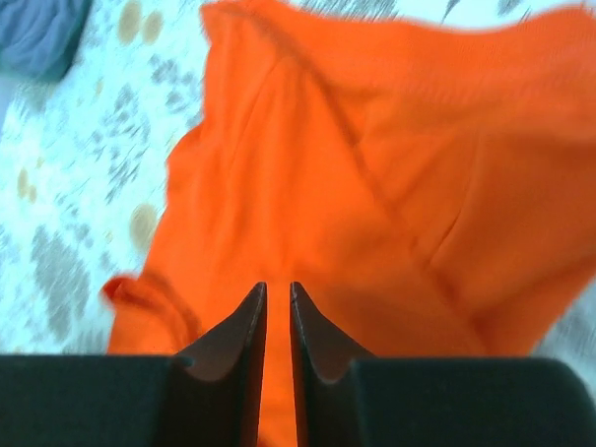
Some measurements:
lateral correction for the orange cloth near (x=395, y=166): Right
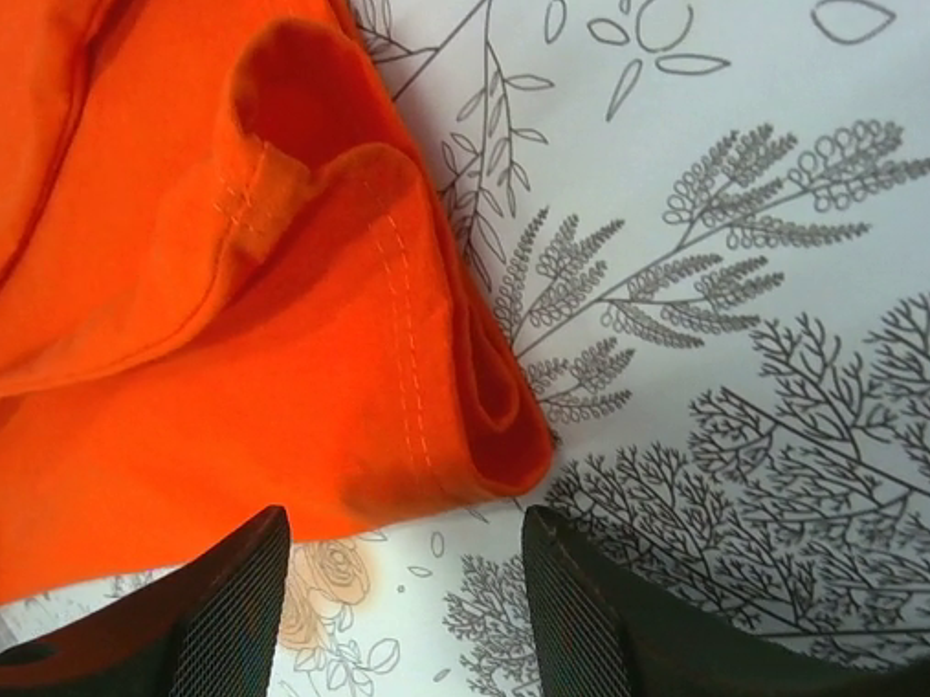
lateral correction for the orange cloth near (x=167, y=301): Left
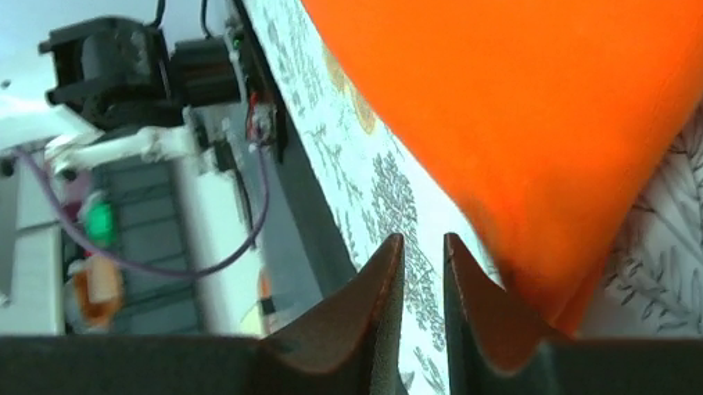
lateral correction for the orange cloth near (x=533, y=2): Right
